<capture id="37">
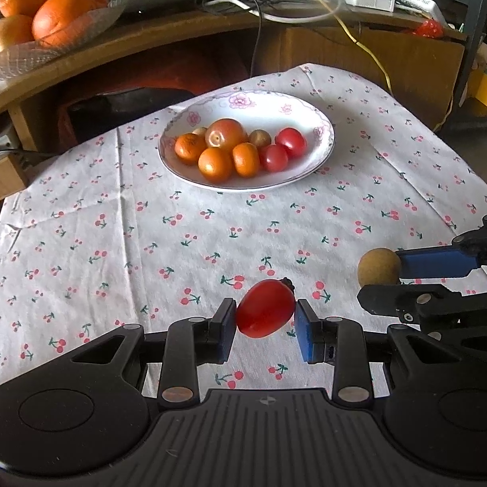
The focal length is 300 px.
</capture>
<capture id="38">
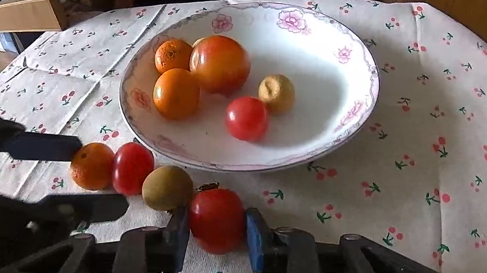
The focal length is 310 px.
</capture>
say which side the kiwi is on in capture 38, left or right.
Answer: Left.
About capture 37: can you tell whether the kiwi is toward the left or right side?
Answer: Right.
